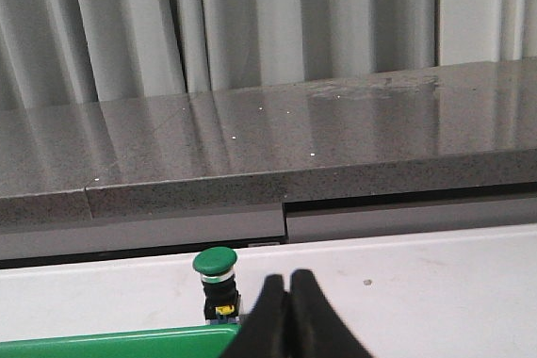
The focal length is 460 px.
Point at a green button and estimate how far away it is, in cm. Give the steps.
Location: (215, 261)
Opposite edges: (193, 261), (235, 261)
Apparent span = 235 - 193 = 42 px
True span ~ 3.7 cm
Depth = focal length * true span / apparent span = 460 * 3.7 / 42 = 40.5 cm
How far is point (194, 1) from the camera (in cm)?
106.4
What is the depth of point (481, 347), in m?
0.376
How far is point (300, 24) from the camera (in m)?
1.078
